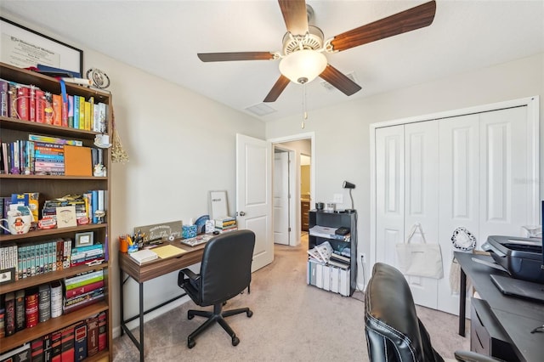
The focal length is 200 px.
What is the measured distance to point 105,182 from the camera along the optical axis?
1.67 meters

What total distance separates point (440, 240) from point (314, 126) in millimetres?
2056

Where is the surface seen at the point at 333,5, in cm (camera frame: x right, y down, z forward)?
(38, -109, 125)

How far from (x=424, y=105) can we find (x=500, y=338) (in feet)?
6.90

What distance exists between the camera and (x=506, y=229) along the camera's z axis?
187 cm

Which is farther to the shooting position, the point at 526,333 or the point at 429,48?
the point at 429,48

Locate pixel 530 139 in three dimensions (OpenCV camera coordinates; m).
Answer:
(2.27, -0.36, 1.76)

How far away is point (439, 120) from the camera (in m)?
2.17

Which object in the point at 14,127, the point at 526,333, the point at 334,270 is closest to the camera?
the point at 526,333

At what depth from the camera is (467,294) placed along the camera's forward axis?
2.02 m

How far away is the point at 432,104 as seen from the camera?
7.18 feet

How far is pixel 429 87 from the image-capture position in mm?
2201

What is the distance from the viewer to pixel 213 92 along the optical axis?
8.14 feet

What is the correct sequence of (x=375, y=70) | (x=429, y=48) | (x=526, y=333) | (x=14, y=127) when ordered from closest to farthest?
(x=526, y=333)
(x=14, y=127)
(x=429, y=48)
(x=375, y=70)

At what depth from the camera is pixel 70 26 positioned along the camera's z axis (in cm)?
147

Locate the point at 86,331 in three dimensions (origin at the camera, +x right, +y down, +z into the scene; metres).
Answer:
(-1.34, 1.09, 1.45)

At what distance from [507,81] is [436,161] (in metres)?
0.87

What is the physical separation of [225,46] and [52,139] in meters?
1.43

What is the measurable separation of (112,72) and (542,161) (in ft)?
12.7

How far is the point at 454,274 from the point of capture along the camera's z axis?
2.06 meters

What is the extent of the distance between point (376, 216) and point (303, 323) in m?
1.48

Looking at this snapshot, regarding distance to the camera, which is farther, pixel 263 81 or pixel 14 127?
pixel 263 81

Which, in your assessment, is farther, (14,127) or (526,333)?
(14,127)
